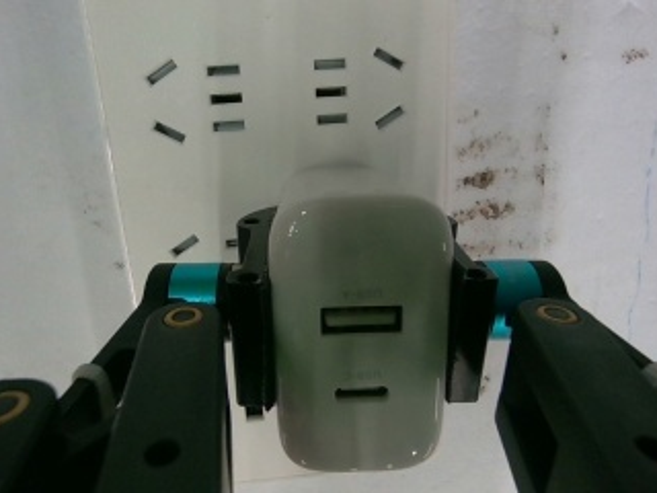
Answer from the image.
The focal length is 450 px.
- the surface at (x=413, y=62) observed depth (centimetres): 10.8
- the surface at (x=423, y=339) z distance from camera (centimetres): 8.4
- the surface at (x=487, y=251) distance from viewpoint (centimetres): 15.5
- proximity winner the surface at (x=83, y=399) vs the surface at (x=370, y=183): surface at (x=83, y=399)
